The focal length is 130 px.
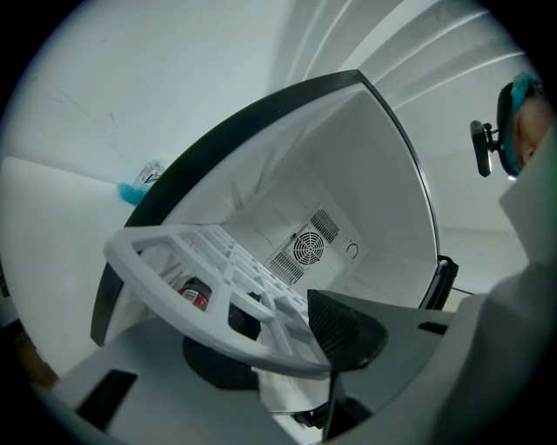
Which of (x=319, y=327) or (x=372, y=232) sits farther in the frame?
(x=372, y=232)

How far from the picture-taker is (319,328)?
76 millimetres

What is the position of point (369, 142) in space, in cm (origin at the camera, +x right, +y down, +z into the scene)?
(11.9, -11.3, 14.3)

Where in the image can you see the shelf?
[124,255]

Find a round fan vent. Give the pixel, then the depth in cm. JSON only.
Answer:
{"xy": [307, 249], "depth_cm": 30.2}

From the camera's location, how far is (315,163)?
0.26m

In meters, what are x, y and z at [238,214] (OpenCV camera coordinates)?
(-0.091, -0.021, 0.261)

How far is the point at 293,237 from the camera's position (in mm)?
291

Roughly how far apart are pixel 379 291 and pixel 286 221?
0.920 feet

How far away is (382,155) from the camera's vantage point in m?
0.14

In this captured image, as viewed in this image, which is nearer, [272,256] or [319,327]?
[319,327]

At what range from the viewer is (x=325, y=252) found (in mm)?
317

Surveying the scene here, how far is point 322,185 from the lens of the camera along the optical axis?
292 mm

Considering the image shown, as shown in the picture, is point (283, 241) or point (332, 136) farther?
point (283, 241)

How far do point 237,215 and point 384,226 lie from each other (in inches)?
12.39

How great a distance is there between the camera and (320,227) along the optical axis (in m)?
0.31

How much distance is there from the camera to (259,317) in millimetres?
66

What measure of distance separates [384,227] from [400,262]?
0.373ft

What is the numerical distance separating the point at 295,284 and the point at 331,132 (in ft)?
1.06
